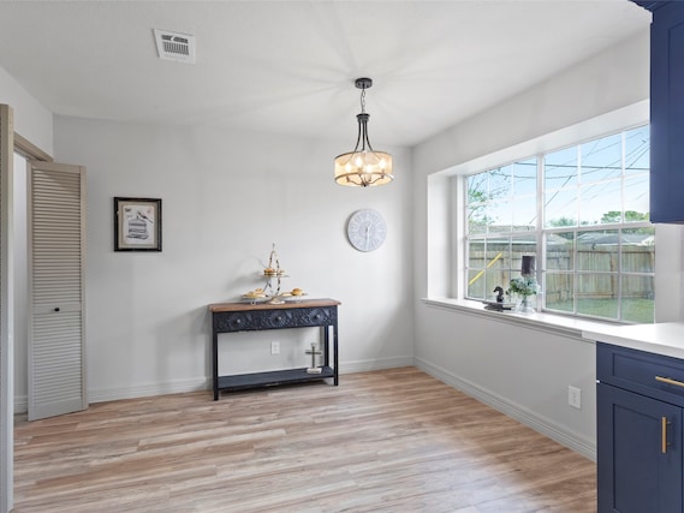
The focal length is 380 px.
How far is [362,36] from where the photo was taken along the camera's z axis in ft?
7.25

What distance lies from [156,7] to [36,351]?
9.11ft

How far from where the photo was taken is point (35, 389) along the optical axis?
9.96ft

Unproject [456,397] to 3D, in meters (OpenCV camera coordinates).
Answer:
(1.06, 1.31, 3.63)

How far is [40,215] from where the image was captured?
121 inches

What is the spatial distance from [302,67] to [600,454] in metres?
2.75

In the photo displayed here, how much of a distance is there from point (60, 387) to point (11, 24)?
2678 mm

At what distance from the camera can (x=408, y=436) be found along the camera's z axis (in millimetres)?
2823

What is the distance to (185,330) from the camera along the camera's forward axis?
3.75m

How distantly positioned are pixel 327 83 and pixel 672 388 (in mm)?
2593

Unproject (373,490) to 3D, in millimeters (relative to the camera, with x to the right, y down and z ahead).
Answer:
(174, 1320, 2175)

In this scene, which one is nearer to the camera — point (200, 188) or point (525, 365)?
point (525, 365)

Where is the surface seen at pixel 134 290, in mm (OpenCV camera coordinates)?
(-1983, 320, 3601)

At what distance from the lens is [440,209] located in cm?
440

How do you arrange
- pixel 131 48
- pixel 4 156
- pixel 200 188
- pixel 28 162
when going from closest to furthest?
1. pixel 4 156
2. pixel 131 48
3. pixel 28 162
4. pixel 200 188

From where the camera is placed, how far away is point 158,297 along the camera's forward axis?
3668 mm

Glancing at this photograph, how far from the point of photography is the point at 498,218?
12.5ft

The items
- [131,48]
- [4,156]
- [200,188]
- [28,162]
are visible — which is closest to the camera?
[4,156]

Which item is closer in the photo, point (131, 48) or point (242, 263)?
point (131, 48)

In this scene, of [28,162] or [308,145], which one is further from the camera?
[308,145]

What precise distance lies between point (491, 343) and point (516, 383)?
15.7 inches

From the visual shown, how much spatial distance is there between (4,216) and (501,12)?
2.76 metres

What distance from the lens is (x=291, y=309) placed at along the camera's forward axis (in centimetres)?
376
